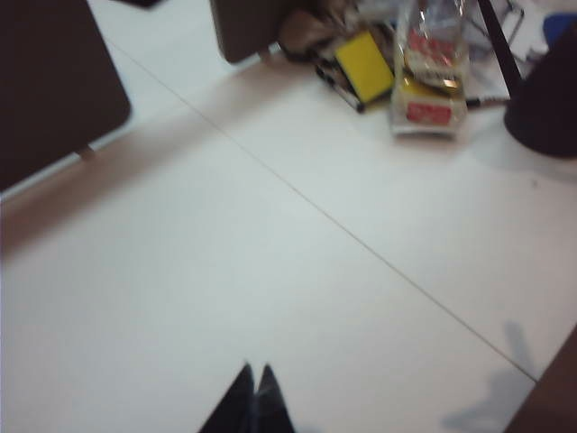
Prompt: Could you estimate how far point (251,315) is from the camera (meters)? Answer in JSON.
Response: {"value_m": 0.525}

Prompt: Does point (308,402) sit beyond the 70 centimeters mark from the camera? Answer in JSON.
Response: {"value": false}

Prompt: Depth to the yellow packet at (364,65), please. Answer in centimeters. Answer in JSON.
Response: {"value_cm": 73.7}

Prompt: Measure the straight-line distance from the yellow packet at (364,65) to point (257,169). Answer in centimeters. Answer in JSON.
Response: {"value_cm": 27.6}

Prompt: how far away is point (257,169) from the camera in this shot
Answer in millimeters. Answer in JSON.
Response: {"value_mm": 677}

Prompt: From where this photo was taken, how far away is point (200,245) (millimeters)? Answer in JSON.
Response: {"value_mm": 590}

